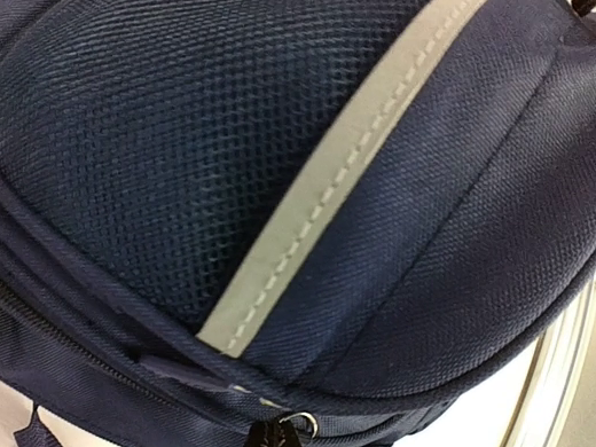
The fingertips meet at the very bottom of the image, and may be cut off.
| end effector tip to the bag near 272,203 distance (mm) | 61 |
